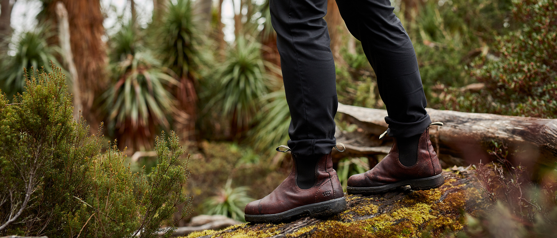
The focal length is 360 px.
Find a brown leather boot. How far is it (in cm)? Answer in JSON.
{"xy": [301, 198], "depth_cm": 100.4}
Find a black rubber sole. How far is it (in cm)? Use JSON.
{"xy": [302, 211], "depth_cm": 100.3}
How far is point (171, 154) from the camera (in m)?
0.962
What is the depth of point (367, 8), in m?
0.995
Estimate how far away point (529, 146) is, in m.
1.187
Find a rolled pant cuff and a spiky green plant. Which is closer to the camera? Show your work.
Rolled pant cuff: pixel (311, 146), depth: about 97.1 cm
Spiky green plant: pixel (137, 92), depth: about 349.7 cm
Comparison: 97.1 < 349.7
Closer to the camera: rolled pant cuff
